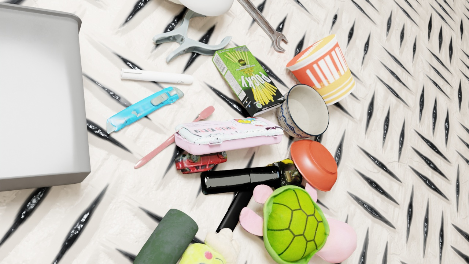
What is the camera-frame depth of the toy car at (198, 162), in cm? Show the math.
Opposite edges: (175, 164), (227, 160)
True size across the line of sight ≈ 8.8 cm
Apparent size = √((227 - 175)² + (164 - 160)²) = 52 px
Focal length ≈ 340 px
Depth = focal length × true size / apparent size = 340 × 8.8 / 52 = 57.5 cm
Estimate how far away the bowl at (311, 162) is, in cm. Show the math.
Opposite edges: (294, 141), (330, 190)
True size across the line of sight ≈ 12.3 cm
Apparent size = √((330 - 294)² + (190 - 141)²) = 61 px
Depth = focal length × true size / apparent size = 340 × 12.3 / 61 = 68.6 cm
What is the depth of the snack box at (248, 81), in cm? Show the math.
Opposite edges: (226, 48), (270, 110)
True size across the line of sight ≈ 15.1 cm
Apparent size = √((270 - 226)² + (110 - 48)²) = 76 px
Depth = focal length × true size / apparent size = 340 × 15.1 / 76 = 67.6 cm
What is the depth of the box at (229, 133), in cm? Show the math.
Opposite edges: (174, 142), (280, 127)
True size across the line of sight ≈ 18.8 cm
Apparent size = √((280 - 174)² + (142 - 127)²) = 107 px
Depth = focal length × true size / apparent size = 340 × 18.8 / 107 = 59.7 cm
